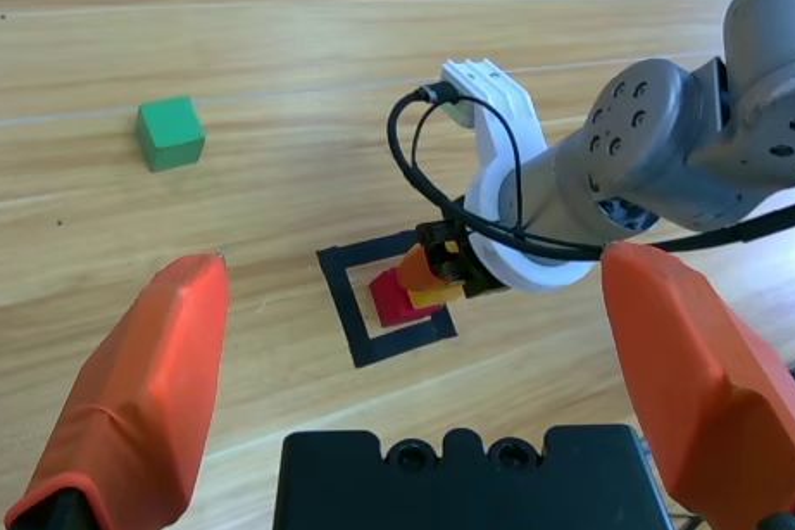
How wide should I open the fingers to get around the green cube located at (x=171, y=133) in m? About 0.051 meters.
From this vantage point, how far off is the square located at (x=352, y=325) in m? About 0.559 meters.
